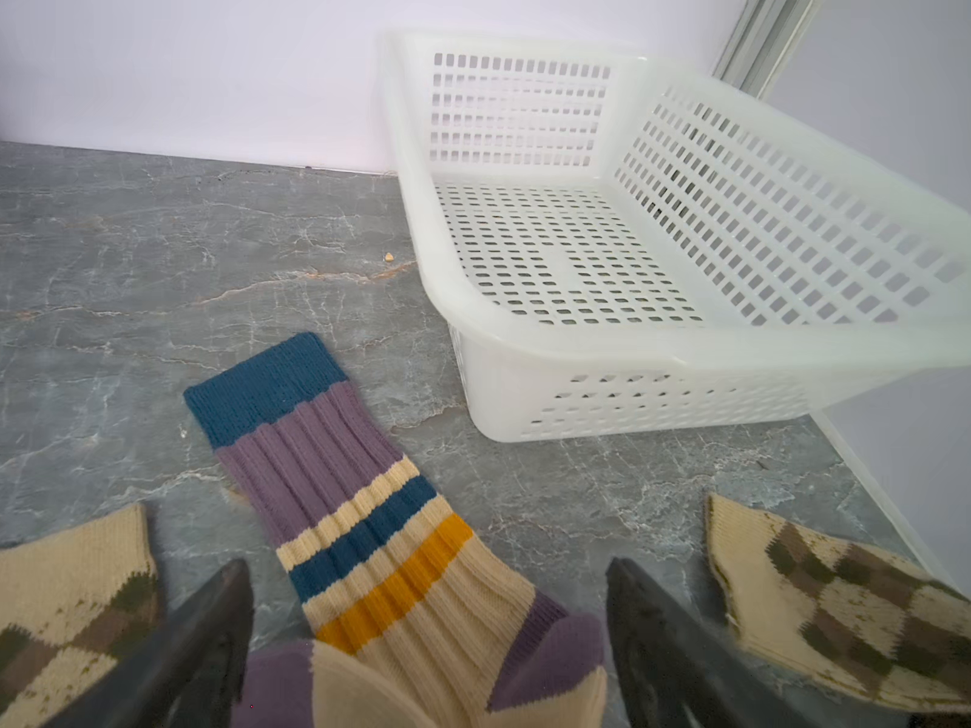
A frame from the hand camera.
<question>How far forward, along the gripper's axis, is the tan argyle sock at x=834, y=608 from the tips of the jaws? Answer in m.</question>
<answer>Approx. 0.04 m.</answer>
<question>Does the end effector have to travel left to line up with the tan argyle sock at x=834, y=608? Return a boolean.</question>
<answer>False</answer>
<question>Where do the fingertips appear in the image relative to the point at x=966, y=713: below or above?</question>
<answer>Above.</answer>
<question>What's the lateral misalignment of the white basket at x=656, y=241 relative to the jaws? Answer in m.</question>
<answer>Right by 0.19 m.</answer>
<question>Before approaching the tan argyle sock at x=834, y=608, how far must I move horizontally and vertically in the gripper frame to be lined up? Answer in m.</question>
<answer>Right by 0.16 m, down by 0.07 m.</answer>
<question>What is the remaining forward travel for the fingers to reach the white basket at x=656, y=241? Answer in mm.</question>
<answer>Approx. 293 mm.</answer>
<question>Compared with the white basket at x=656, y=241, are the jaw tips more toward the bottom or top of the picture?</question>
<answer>Bottom.</answer>
